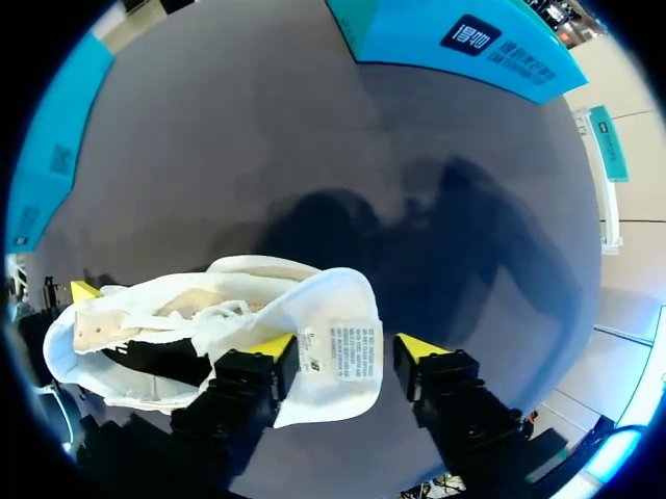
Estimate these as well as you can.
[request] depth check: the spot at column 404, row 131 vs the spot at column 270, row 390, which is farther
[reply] the spot at column 404, row 131
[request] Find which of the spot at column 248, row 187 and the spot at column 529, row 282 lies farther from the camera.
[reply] the spot at column 529, row 282
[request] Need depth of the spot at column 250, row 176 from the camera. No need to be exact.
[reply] 15 cm
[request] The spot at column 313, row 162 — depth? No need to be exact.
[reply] 16 cm
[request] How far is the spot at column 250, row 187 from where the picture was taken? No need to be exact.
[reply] 15 cm
